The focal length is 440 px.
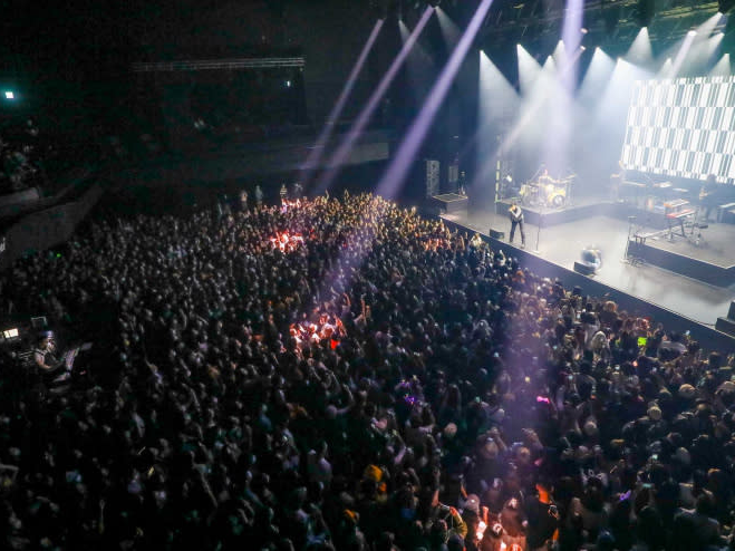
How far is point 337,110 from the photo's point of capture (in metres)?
20.6

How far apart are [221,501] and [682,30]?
1569 cm

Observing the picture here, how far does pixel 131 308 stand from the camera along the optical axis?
7492 mm

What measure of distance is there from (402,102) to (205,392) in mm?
17375

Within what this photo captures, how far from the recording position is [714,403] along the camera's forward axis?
535cm

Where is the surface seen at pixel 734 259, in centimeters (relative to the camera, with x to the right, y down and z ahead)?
(924, -40, 1137)

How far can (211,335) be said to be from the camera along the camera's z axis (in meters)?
7.00

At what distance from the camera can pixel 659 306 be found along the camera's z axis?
950 centimetres

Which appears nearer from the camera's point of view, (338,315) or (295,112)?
(338,315)

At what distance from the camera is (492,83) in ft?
59.1

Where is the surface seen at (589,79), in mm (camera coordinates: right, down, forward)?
(8883, -7841, 17944)

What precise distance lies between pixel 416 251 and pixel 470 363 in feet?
15.3

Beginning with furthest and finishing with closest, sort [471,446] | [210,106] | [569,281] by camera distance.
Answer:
[210,106] → [569,281] → [471,446]

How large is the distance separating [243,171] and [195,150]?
1890 millimetres

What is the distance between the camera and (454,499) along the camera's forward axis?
4.40m

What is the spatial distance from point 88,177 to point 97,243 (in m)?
4.56

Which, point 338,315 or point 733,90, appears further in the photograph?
point 733,90

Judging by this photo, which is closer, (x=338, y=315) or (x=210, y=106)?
(x=338, y=315)

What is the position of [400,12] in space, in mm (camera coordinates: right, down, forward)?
(1191, -9419, 15896)

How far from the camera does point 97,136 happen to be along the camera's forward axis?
642 inches

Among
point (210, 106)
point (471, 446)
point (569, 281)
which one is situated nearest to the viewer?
point (471, 446)

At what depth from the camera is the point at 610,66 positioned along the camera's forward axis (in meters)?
17.4

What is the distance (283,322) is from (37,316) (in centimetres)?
456
